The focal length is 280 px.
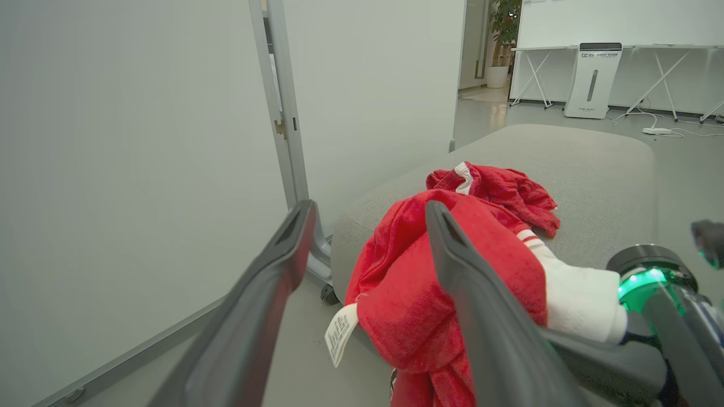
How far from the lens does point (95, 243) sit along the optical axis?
496 millimetres

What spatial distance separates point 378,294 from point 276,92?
2.175ft

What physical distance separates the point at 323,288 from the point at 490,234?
27.89 inches

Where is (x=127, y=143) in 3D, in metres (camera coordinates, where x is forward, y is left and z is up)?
(0.496, 0.433, 0.097)

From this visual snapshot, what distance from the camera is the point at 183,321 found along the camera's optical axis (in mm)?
661

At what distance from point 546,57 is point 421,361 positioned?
3.800 metres

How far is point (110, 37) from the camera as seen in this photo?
0.440 meters

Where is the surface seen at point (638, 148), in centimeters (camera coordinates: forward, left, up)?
(79.4, -84.2, 14.3)

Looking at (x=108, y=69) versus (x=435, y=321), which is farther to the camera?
(x=108, y=69)

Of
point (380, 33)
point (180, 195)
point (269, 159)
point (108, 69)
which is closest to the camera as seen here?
point (108, 69)

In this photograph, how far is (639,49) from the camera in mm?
2361

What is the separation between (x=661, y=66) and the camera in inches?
90.16

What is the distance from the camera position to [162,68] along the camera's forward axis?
505mm

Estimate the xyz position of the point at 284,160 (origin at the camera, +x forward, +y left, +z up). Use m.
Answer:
(0.752, 0.209, 0.096)

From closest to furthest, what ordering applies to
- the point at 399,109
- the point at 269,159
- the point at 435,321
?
the point at 435,321, the point at 269,159, the point at 399,109

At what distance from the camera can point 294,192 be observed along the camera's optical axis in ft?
2.640

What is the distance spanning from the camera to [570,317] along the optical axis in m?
0.132

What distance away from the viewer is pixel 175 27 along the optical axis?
19.74 inches

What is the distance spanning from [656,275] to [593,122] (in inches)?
124.34

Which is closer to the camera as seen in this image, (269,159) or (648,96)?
(269,159)

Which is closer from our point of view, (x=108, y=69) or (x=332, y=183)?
(x=108, y=69)

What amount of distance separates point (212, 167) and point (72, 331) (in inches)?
16.33

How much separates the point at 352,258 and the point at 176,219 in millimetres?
395
